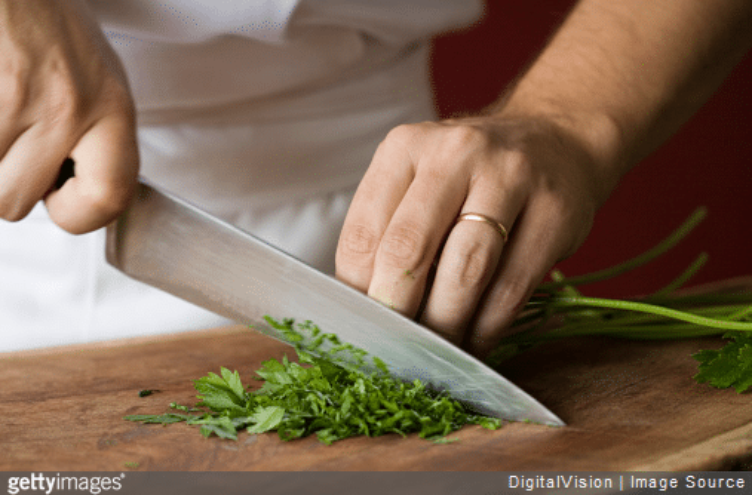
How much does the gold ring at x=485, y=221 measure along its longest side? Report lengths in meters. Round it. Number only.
0.02
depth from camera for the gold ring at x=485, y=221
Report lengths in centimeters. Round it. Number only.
48
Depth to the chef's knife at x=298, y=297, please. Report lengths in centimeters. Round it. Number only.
49
